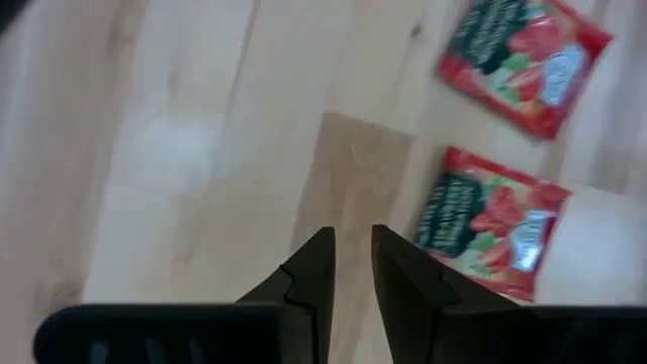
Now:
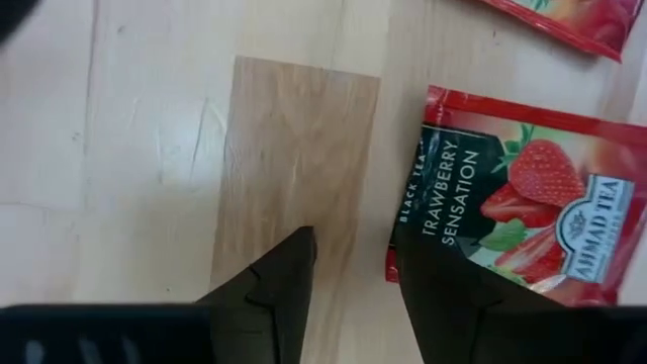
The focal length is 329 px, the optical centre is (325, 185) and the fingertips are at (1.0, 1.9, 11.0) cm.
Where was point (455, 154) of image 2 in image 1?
[459, 188]
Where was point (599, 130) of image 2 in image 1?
[534, 183]
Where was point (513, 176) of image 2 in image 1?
[489, 205]
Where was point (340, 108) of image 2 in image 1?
[388, 153]
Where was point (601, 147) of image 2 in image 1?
[534, 193]
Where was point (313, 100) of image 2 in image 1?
[372, 146]
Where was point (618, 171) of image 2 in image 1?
[542, 207]
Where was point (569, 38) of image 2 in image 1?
[527, 126]
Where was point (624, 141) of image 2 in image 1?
[546, 191]
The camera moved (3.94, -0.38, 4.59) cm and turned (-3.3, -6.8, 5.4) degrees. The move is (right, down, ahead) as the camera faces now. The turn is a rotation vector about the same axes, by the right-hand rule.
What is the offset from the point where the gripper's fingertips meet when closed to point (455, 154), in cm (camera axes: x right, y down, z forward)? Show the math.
Same point in image 1: (459, 188)
Lens distortion: small
Corrected for the turn = (459, 188) rotated by (3.3, 6.8, -5.4) degrees = (506, 153)
Shift in x = 506 - 455 = 51 px
Pixels from centre = 506 - 325 = 181 px
Depth = (focal length * move right - pixels from centre * move ahead) / shift = (329 * 3.94 - 181 * 4.59) / 51 = (1296.26 - 830.79) / 51 = 465.47 / 51 = 9.1 cm
Right of the camera = (x - centre x) * depth / focal length = (455 - 325) * 9.1 / 329 = 3.6 cm
Down from the camera = (y - centre y) * depth / focal length = (154 - 185) * 9.1 / 329 = -0.9 cm
From the fingertips = (right, down, depth) - fingertips = (3.6, -0.9, 9.1) - (1.0, 1.9, 11.0) = (2.6, -2.8, -1.9) cm
Would closing now pinch that exact spot? no
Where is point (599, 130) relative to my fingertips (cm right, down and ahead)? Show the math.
Same point in image 1: (534, 183)
Lens distortion: small, but there's too little parallax to triangulate reliably
Depth by eye ≈ 9.3 cm
Right of the camera = (x - centre x) * depth / focal length = (599 - 325) * 9.3 / 329 = 7.7 cm
Down from the camera = (y - centre y) * depth / focal length = (130 - 185) * 9.3 / 329 = -1.6 cm
From the fingertips = (right, down, depth) - fingertips = (7.7, -1.6, 9.3) - (1.0, 1.9, 11.0) = (6.7, -3.5, -1.7) cm
Would closing now pinch that exact spot? no
